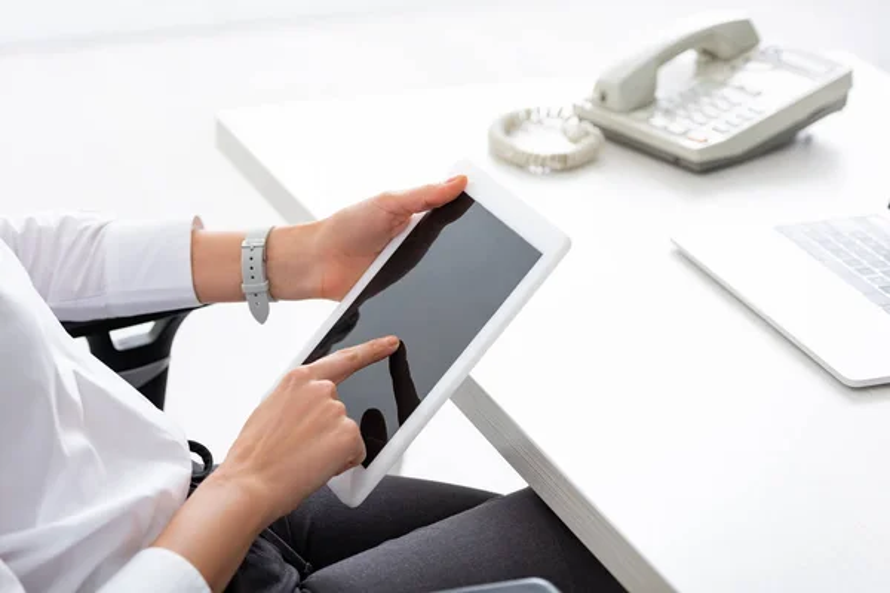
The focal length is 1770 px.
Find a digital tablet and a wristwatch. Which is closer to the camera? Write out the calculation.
Digital tablet: pixel (432, 313), depth ≈ 117.4 cm
Wristwatch: pixel (255, 273), depth ≈ 133.0 cm
Depths: 117.4 < 133.0
Closer to the camera: digital tablet
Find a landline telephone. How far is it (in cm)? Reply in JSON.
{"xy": [700, 105], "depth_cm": 148.3}
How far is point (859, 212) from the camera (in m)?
1.366
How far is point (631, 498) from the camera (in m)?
1.083
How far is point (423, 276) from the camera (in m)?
1.204
